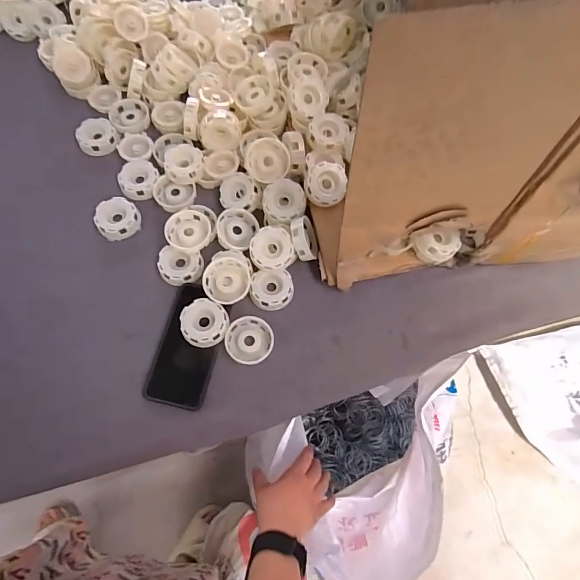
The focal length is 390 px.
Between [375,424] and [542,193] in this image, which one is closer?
[542,193]

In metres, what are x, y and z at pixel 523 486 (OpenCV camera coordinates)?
(0.582, 0.490, 0.964)

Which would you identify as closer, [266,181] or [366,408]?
[266,181]

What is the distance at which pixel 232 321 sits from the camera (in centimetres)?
50.9

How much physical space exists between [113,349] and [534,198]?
545 mm

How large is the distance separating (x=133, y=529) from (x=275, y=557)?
29.45 inches

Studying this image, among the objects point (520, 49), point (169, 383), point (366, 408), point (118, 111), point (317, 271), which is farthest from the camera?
point (366, 408)

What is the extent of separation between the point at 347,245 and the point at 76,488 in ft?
3.185

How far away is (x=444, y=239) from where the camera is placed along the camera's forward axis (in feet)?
1.733

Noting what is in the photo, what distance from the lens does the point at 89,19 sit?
24.09 inches

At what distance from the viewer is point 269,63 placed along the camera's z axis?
1.909 ft

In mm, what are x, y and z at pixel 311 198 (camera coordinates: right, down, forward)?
(30, -128, 540)

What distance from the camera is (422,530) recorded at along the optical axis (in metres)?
0.483

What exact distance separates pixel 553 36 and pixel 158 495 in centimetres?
113.3

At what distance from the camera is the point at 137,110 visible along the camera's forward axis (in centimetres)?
63.4

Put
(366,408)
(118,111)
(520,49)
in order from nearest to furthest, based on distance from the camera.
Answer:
1. (520,49)
2. (118,111)
3. (366,408)

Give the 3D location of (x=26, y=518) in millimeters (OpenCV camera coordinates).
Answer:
(-666, 578, 975)

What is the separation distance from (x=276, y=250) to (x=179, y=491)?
0.783m

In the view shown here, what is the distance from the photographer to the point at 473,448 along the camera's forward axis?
3.309 ft

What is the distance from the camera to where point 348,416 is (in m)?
0.723

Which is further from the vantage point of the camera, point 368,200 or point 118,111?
point 118,111

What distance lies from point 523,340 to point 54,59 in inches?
47.89

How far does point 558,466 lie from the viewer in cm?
97.4
